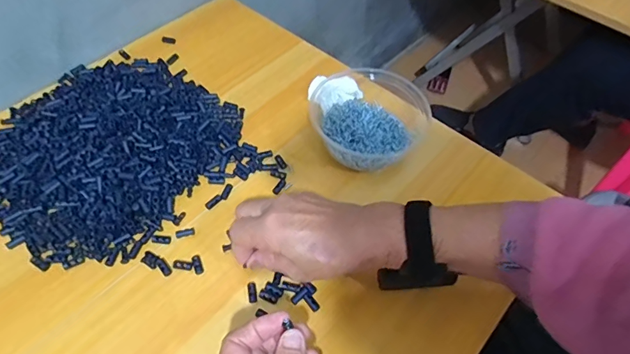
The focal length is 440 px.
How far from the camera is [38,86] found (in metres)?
0.576

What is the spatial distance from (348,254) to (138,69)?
41.1 cm

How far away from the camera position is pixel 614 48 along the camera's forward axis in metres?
0.787

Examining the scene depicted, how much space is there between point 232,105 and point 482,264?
0.368 metres

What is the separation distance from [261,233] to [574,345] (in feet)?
0.828

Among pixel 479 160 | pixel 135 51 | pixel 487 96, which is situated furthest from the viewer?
pixel 487 96

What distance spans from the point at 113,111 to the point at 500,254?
1.476 feet

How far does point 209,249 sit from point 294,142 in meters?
0.171

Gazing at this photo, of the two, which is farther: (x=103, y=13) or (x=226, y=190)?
(x=103, y=13)

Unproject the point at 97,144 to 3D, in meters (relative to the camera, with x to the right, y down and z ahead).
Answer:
(-0.245, -0.036, 0.500)

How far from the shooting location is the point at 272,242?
0.373 meters

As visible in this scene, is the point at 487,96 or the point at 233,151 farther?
the point at 487,96

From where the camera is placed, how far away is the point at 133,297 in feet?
1.391

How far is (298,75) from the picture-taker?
62.2 cm

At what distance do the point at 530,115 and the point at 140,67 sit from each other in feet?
2.802

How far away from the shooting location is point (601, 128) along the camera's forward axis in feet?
3.865

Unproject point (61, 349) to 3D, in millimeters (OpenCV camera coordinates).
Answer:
(-226, 153, 396)

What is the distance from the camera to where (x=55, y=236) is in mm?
454

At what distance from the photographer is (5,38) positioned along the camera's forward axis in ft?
1.711

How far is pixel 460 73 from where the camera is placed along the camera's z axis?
4.844ft

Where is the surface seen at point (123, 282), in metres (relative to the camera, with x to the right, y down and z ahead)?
(-0.186, 0.103, 0.433)

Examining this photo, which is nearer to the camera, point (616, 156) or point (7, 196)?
point (7, 196)

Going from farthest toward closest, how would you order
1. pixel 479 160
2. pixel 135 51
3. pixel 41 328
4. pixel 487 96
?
1. pixel 487 96
2. pixel 135 51
3. pixel 479 160
4. pixel 41 328
